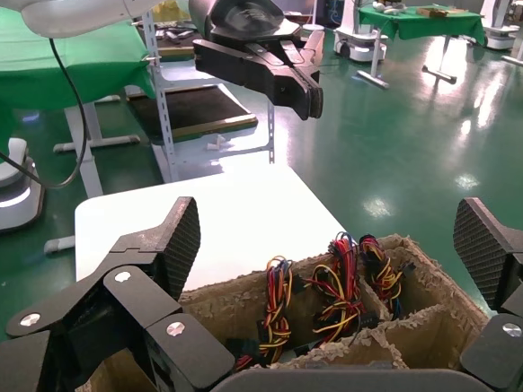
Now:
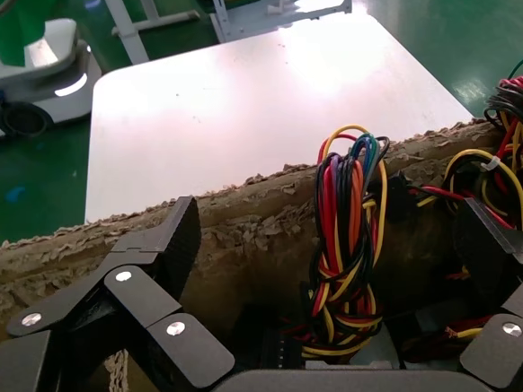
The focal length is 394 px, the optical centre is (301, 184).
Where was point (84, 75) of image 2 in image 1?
[28, 189]
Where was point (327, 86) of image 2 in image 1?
[258, 217]
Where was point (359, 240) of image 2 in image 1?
[281, 297]
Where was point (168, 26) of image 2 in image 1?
[109, 146]
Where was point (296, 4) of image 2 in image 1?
[230, 143]
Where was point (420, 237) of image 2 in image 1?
[308, 303]
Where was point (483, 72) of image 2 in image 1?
[377, 199]
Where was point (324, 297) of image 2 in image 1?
[268, 320]
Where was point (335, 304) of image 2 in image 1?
[272, 323]
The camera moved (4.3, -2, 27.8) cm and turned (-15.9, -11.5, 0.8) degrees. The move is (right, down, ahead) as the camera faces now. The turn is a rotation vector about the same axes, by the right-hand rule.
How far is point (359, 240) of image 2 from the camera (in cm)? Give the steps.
Match in image 1: (281, 297)
Lens distortion: small
Corrected for the turn = (281, 297) rotated by (15.9, 11.5, -0.8) degrees = (361, 185)
Disparity in y = 185 - 240 = -55 px
Pixels from centre = 185 - 184 = 1 px
Depth = (focal length × move down - pixels from centre × move ahead) / disparity = (394 × (-2) - 1 × 27.8) / (-55) = (-788 - 27.8) / (-55) = -815.8 / (-55) = 14.8 cm
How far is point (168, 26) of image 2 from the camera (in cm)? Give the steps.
Match in image 1: (109, 146)
Lens distortion: small
Corrected for the turn = (109, 146) rotated by (15.9, 11.5, -0.8) degrees = (189, 39)
Disparity in x = 189 - 168 = 21 px
Pixels from centre = 189 - 301 = -112 px
Depth = (focal length × move right - pixels from centre × move ahead) / disparity = (394 × 4.3 - (-112) × 27.8) / 21 = (1694.2 - (-3113.6)) / 21 = 4807.8 / 21 = 228.9 cm
